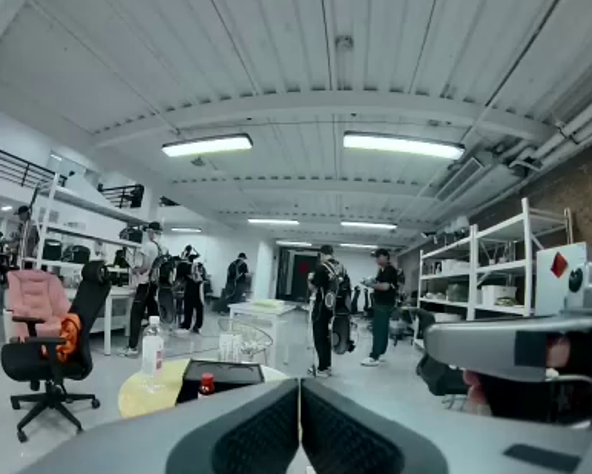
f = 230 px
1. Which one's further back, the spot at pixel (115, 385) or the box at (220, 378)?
spot at pixel (115, 385)
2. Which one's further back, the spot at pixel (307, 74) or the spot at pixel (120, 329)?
spot at pixel (120, 329)
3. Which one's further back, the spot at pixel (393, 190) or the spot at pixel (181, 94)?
spot at pixel (393, 190)
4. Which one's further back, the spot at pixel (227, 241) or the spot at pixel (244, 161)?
spot at pixel (227, 241)
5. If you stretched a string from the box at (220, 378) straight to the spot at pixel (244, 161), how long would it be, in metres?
3.44
